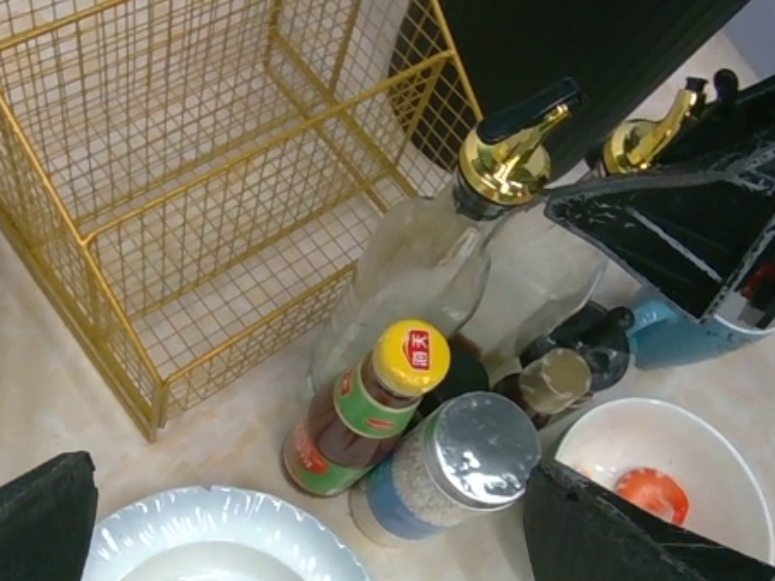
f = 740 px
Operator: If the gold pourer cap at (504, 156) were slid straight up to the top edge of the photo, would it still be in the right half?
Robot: yes
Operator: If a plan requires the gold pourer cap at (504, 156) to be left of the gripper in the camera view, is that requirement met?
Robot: no
